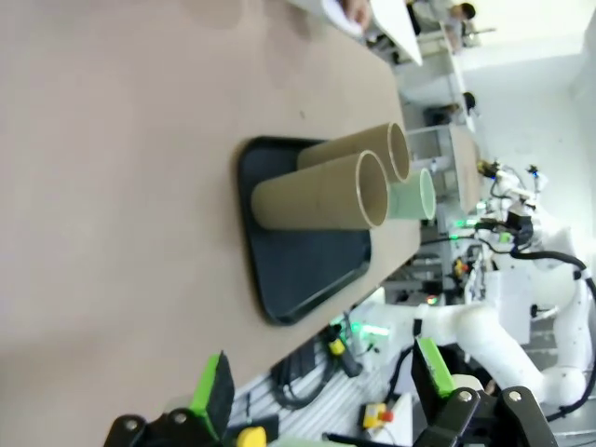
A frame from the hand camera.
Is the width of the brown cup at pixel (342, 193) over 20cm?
no

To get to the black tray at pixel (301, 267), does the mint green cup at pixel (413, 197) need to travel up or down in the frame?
down

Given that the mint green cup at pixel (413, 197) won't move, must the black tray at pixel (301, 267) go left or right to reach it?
right

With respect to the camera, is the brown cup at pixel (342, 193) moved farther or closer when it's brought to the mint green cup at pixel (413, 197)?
farther

